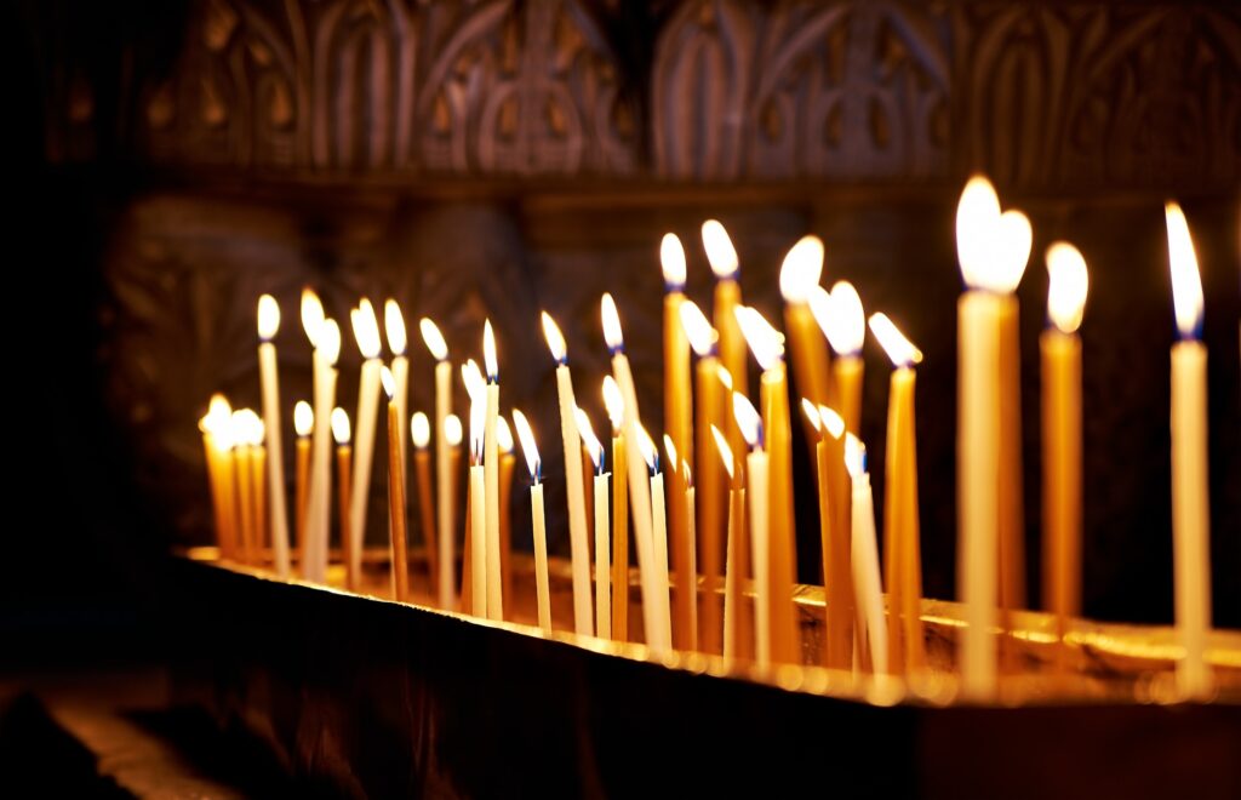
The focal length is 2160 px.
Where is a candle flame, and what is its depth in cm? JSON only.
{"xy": [1183, 273], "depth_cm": 82.1}
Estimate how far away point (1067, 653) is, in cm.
90.2
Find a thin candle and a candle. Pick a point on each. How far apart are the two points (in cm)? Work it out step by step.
Thin candle: at (1190, 463), depth ≈ 73.5 cm
Candle: at (983, 416), depth ≈ 71.2 cm
Gap across the image ≈ 7.6 cm
Depth gap = 73.5 - 71.2 = 2.3 cm
Distance = sqrt(gap across the image^2 + depth gap^2) = sqrt(7.6^2 + 2.3^2) = 7.9 cm
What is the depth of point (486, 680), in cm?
90.7
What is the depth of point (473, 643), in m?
0.915
